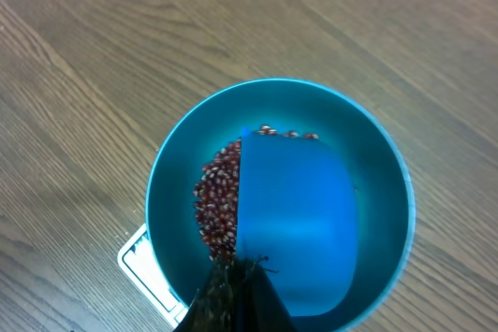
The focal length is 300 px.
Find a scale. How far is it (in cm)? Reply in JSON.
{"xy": [137, 260], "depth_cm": 28.0}
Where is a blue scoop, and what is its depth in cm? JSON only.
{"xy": [297, 204], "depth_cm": 10.7}
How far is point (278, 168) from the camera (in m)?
0.11
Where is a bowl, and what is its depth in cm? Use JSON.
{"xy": [286, 103], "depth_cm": 22.1}
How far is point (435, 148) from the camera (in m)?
0.28
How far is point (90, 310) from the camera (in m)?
0.29
